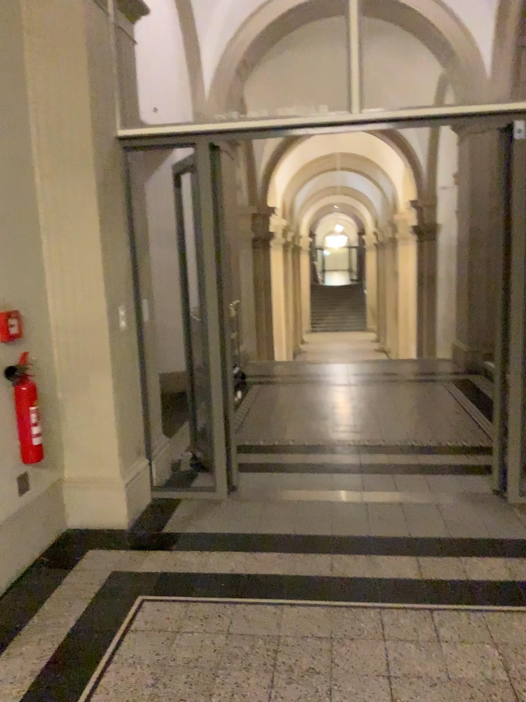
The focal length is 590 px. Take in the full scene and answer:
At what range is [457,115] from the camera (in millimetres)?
3182

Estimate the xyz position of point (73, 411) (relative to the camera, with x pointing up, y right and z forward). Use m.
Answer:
(-0.34, -1.04, 3.22)

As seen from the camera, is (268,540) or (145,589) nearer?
(145,589)

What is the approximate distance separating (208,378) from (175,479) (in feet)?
2.68

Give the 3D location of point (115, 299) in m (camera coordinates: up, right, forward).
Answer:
(0.28, -0.84, 3.31)

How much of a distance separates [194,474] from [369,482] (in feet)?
3.85

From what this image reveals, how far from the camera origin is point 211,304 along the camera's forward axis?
137 inches

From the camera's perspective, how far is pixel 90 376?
10.5 ft

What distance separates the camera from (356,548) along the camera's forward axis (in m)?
2.91

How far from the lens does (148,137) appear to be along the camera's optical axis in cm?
339

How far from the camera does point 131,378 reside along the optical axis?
3484 millimetres

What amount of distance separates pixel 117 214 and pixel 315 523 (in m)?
2.06

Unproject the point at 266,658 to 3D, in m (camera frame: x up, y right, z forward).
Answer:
(-1.12, 0.01, 2.13)

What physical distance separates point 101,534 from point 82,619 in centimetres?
80

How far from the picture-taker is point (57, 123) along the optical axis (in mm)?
3006

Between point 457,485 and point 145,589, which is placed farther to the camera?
point 457,485

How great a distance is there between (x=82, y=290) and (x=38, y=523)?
1225 millimetres

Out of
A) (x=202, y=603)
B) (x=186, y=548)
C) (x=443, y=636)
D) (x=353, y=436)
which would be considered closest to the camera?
(x=443, y=636)

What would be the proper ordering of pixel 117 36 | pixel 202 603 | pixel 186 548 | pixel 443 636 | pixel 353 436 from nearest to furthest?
pixel 443 636 → pixel 202 603 → pixel 186 548 → pixel 117 36 → pixel 353 436

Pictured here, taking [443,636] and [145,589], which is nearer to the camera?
[443,636]

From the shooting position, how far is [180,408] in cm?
481

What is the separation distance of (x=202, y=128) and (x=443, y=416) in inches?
119

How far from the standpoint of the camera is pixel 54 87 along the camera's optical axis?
2.98 meters
